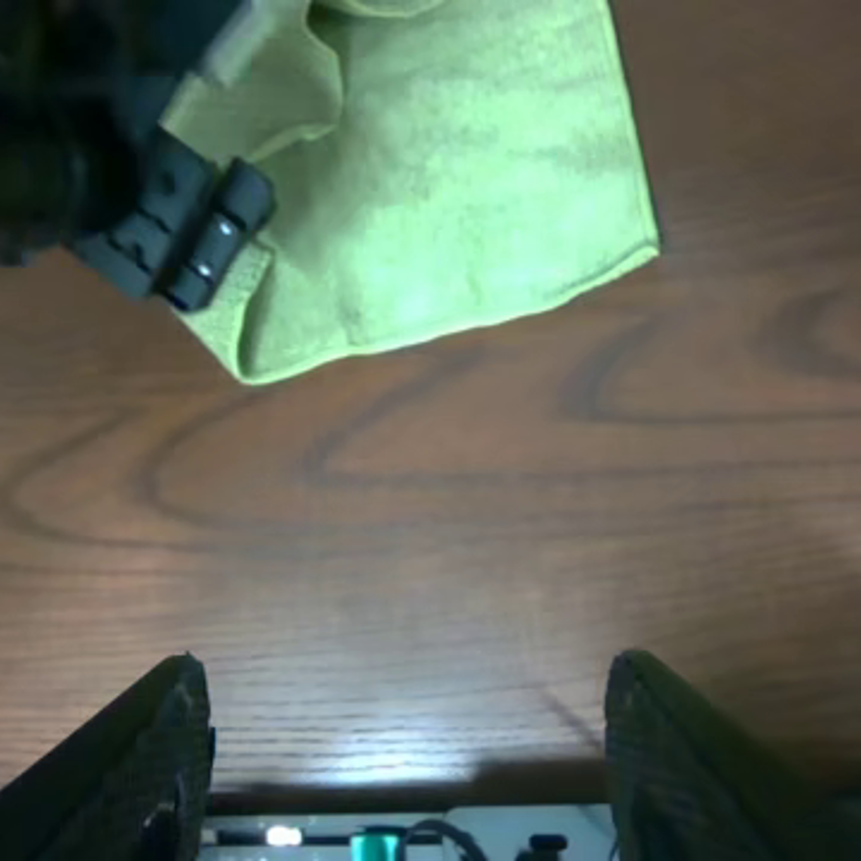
1. How much do the fingers need to go left or right to get in line with the green cloth seen at [429, 115] (centimeters)? Return JSON. Use signs: + is left.
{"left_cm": -1.4}
2. Along the line the hand is pointing, how far ahead of the fingertips does the green cloth seen at [429, 115] lie (centimeters)? Return JSON.
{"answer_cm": 36.5}
